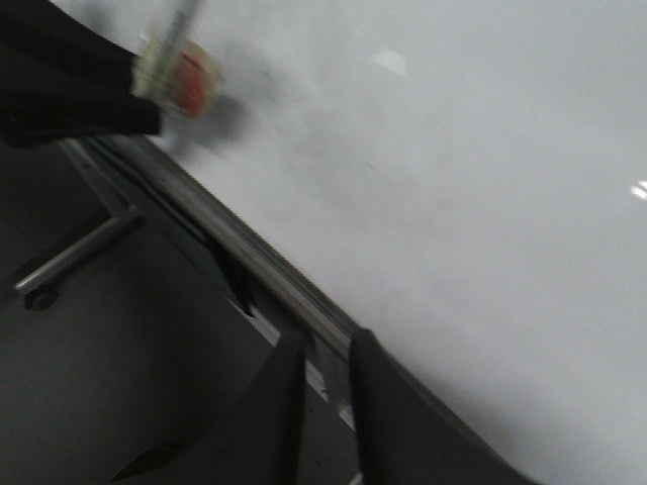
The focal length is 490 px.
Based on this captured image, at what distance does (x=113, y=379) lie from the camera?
3.677ft

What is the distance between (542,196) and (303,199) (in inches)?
4.52

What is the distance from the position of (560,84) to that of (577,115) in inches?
0.50

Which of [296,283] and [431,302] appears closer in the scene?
[431,302]

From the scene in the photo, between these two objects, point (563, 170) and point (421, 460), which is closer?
point (421, 460)

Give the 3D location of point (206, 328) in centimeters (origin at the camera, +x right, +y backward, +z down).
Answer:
(-28.6, -117.6, 23.0)

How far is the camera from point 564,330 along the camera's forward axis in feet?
0.61

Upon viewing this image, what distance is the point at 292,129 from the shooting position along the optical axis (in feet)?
0.83

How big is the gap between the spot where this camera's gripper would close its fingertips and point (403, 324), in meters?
0.12

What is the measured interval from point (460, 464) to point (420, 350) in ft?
0.54

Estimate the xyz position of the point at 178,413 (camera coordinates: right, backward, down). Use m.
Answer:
(-0.319, -1.067, 0.389)

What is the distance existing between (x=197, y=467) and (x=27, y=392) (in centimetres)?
127.6

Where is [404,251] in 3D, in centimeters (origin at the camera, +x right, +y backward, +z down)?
(3.5, -22.2, 0.9)

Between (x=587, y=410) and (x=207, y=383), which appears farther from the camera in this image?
(x=207, y=383)

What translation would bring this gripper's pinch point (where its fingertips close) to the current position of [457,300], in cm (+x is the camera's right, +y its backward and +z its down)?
(5.4, -9.3, -0.3)

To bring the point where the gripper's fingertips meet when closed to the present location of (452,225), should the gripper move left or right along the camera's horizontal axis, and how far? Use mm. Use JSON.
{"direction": "right", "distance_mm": 52}

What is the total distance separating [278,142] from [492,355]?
145 mm

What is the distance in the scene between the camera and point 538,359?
193 mm

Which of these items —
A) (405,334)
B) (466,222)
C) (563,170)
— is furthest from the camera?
(405,334)

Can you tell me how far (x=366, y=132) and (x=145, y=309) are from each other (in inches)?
44.23

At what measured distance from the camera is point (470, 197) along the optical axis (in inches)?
7.93

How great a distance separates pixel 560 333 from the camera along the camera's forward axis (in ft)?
0.61

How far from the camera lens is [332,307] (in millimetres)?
251

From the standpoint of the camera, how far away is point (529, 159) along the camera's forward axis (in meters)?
0.19

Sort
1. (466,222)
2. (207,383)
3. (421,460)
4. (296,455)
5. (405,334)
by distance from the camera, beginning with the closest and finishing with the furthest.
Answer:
(421,460) → (296,455) → (466,222) → (405,334) → (207,383)

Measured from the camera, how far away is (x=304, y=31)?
0.786 ft

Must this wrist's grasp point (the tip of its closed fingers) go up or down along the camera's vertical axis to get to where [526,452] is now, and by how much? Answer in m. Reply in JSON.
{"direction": "down", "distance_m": 0.057}
